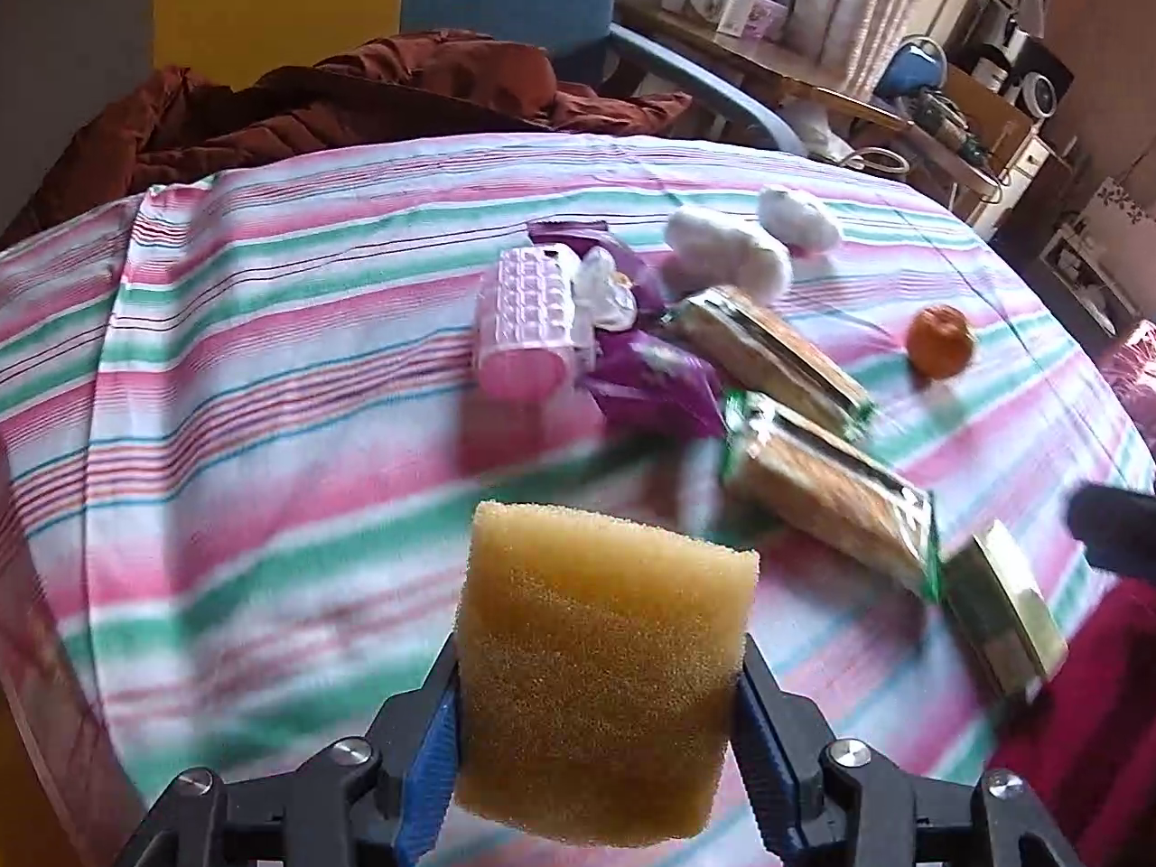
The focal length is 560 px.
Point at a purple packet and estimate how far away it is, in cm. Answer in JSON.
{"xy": [653, 386], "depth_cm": 19.1}
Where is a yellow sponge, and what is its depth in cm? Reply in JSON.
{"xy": [598, 634], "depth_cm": 9.1}
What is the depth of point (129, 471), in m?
0.155
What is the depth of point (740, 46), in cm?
81.5
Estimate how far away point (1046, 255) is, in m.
1.746
